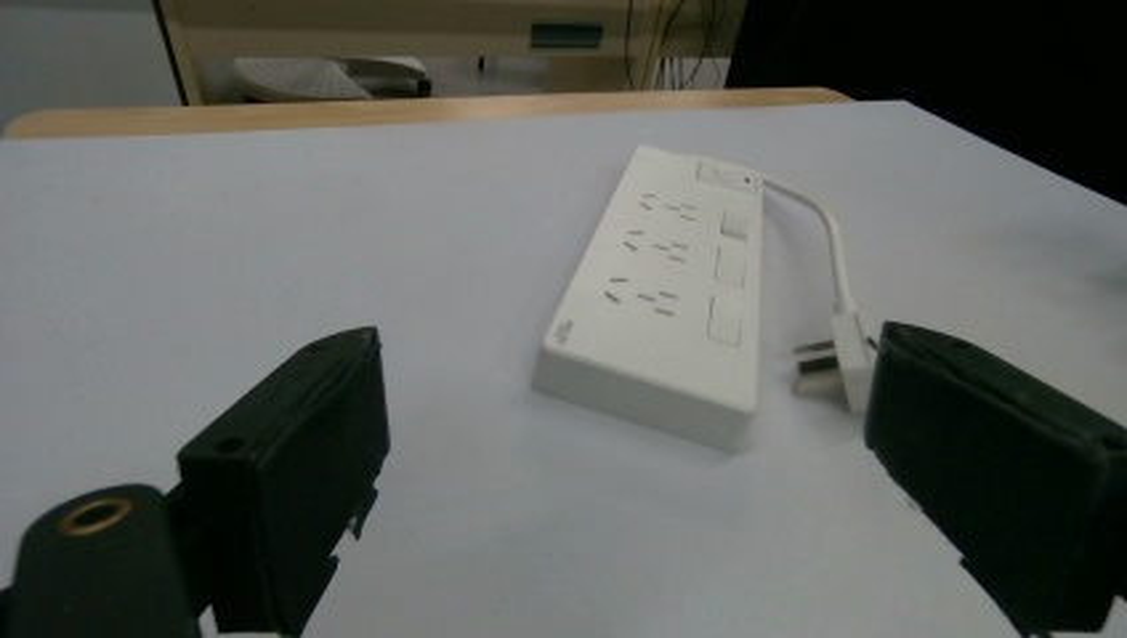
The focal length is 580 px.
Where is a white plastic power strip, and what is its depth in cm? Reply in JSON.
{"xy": [652, 338], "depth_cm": 23.5}
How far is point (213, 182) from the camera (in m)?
0.319
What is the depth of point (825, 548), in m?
0.200
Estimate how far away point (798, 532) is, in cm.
20.4
